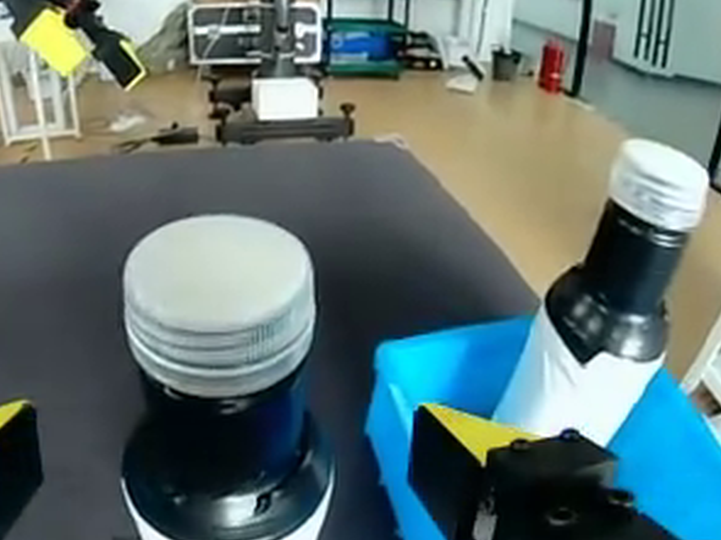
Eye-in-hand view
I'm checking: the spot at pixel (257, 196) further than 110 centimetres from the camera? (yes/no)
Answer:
no
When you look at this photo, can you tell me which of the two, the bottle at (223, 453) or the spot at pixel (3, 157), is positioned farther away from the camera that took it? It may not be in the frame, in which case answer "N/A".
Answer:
the spot at pixel (3, 157)
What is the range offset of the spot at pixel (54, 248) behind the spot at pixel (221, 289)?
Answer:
32.1 centimetres
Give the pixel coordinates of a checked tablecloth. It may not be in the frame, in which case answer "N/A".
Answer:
N/A
